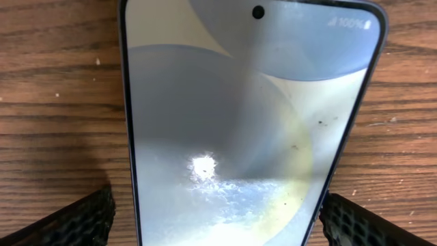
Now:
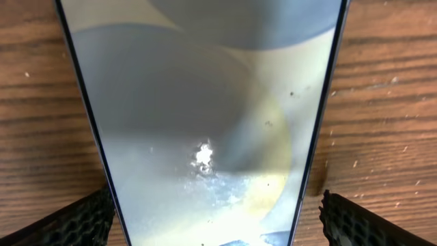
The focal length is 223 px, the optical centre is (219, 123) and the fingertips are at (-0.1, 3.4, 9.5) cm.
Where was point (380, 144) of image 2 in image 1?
[378, 176]
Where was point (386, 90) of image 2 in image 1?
[386, 128]
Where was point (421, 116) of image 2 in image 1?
[417, 153]
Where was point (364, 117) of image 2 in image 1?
[365, 151]
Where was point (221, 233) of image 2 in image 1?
out of view
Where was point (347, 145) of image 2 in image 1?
[347, 174]
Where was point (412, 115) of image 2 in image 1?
[408, 151]
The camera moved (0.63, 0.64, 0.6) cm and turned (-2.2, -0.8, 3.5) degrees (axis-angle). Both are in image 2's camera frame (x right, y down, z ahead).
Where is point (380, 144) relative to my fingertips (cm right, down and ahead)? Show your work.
Match in image 1: (378, 176)
Lens distortion: small
With the camera's turn undone = (378, 176) rotated by (2.2, 0.8, -3.5) degrees = (384, 158)
Disparity in y = 158 - 144 = 14 px
Pixels from centre = 158 - 123 = 35 px
Depth = (focal length * move down - pixels from centre * move ahead) / disparity = (223 * 0.64 - 35 * 0.6) / 14 = (142.72 - 21) / 14 = 121.72 / 14 = 8.7 cm
Right of the camera = (x - centre x) * depth / focal length = (380 - 219) * 8.7 / 223 = 6.3 cm
Down from the camera = (y - centre y) * depth / focal length = (144 - 123) * 8.7 / 223 = 0.8 cm
From the fingertips = (right, down, depth) - fingertips = (6.3, 0.8, 8.7) - (-0.1, 3.4, 9.5) = (6.4, -2.6, -0.8) cm
Between the fingers? no
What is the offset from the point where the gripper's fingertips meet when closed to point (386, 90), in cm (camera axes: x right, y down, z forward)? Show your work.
Match in image 1: (386, 128)
Lens distortion: small
With the camera's turn undone = (386, 128) rotated by (2.2, 0.8, -3.5) degrees = (391, 109)
Disparity in y = 109 - 90 = 19 px
Pixels from centre = 109 - 123 = -14 px
Depth = (focal length * move down - pixels from centre * move ahead) / disparity = (223 * 0.64 - (-14) * 0.6) / 19 = (142.72 - (-8.4)) / 19 = 151.12 / 19 = 8.0 cm
Right of the camera = (x - centre x) * depth / focal length = (386 - 219) * 8.0 / 223 = 6.0 cm
Down from the camera = (y - centre y) * depth / focal length = (90 - 123) * 8.0 / 223 = -1.2 cm
From the fingertips = (right, down, depth) - fingertips = (6.0, -1.2, 8.0) - (-0.1, 3.4, 9.5) = (6.1, -4.6, -1.5) cm
Between the fingers? no
